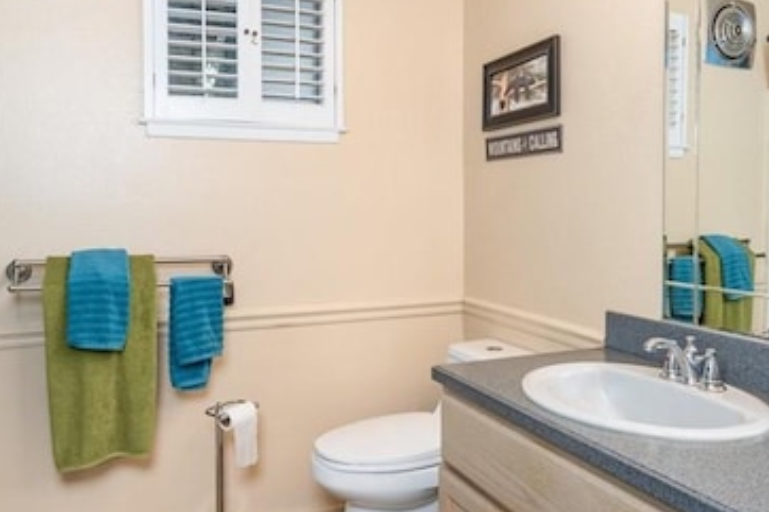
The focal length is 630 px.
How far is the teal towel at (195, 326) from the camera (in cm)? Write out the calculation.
Opposite edges: (195, 275), (195, 390)
Real size ~ 37.8 cm
Size in the image = 390 - 275 = 115 px
Distance = focal length * real size / size in the image = 630 * 37.8 / 115 = 207.1 cm
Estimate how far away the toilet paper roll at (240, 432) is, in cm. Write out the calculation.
Opposite edges: (236, 402), (254, 466)
Real size ~ 21.6 cm
Size in the image = sqrt((254 - 236)**2 + (466 - 402)**2) = 66 px
Distance = focal length * real size / size in the image = 630 * 21.6 / 66 = 206.2 cm
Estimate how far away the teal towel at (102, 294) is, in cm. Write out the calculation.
Opposite edges: (99, 248), (99, 352)
Real size ~ 31.5 cm
Size in the image = 352 - 248 = 104 px
Distance = focal length * real size / size in the image = 630 * 31.5 / 104 = 190.8 cm
